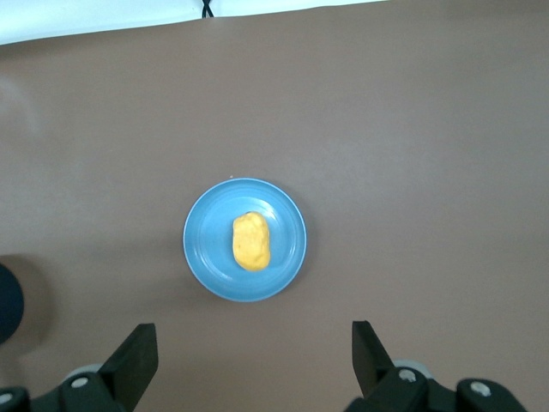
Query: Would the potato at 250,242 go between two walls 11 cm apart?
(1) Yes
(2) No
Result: 1
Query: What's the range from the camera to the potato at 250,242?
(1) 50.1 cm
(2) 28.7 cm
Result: 1
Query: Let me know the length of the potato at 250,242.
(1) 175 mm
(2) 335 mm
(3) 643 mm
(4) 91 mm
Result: 4
